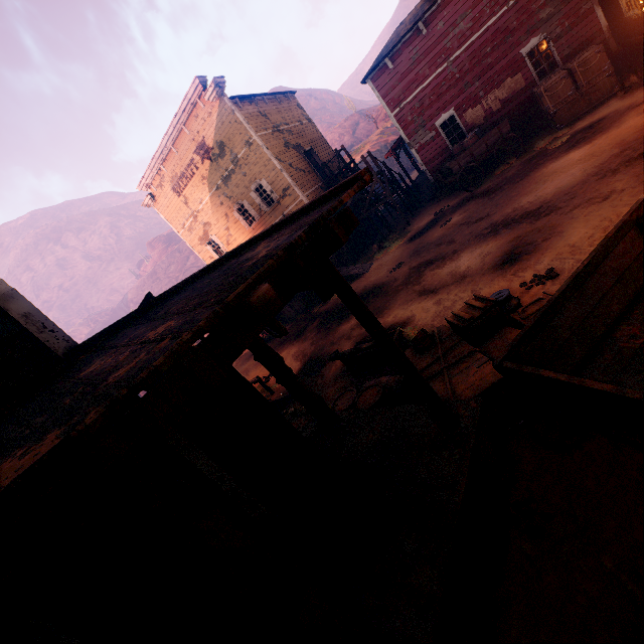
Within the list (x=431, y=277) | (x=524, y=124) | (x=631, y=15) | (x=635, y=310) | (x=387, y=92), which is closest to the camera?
(x=635, y=310)

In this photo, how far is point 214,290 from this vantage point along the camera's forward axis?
208cm

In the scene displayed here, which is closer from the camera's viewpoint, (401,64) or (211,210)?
(401,64)

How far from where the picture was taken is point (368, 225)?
23.7m

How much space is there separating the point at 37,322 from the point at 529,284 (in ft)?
25.5

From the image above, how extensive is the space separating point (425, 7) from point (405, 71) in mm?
2281

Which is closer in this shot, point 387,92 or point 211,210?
point 387,92

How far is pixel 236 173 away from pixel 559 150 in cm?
1591

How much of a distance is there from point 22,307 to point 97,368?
5.70ft

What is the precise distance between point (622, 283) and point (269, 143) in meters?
18.8

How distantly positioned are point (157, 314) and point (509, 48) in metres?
18.6

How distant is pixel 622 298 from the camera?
11.1 feet

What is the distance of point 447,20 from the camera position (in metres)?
13.8

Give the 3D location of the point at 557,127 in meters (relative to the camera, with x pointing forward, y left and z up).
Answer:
(12.95, -9.49, 7.83)

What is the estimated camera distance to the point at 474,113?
15.3m

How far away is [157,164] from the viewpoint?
2070 cm

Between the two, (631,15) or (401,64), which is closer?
(631,15)

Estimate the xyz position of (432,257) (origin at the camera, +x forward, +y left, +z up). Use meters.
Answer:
(11.62, -3.98, 2.34)

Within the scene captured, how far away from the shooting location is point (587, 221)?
690 centimetres

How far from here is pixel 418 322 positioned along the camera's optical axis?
27.8ft

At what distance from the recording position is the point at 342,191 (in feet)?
9.23

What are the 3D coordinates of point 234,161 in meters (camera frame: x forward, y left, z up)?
(18.89, 5.11, 9.42)

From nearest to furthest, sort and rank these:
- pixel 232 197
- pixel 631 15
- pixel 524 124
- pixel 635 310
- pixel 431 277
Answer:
pixel 635 310
pixel 431 277
pixel 631 15
pixel 524 124
pixel 232 197
